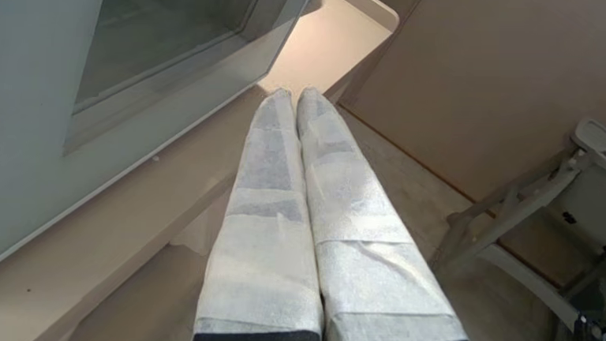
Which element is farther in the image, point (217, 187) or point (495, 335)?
point (495, 335)

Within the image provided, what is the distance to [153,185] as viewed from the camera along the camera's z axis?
0.407 metres

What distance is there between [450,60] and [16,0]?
6.964 ft

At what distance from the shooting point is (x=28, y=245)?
1.046 feet

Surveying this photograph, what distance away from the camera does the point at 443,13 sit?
2050 mm

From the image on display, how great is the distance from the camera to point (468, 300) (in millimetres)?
2004

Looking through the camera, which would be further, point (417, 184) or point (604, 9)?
point (417, 184)

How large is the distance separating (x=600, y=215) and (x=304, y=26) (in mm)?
1370

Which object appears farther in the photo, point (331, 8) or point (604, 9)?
point (604, 9)

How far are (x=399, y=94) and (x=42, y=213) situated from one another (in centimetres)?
210.5

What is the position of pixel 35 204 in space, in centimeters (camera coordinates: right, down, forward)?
(-15.2, 2.0, 28.0)

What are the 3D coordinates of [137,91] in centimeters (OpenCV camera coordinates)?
(-11.0, -5.3, 33.2)

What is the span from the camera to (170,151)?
0.441 metres

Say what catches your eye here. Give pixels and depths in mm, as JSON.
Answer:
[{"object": "door", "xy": [36, 80], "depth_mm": 206}]

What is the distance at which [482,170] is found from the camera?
92.26 inches

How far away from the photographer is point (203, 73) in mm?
394

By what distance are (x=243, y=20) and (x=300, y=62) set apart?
0.233 m

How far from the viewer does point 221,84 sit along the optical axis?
44.5cm
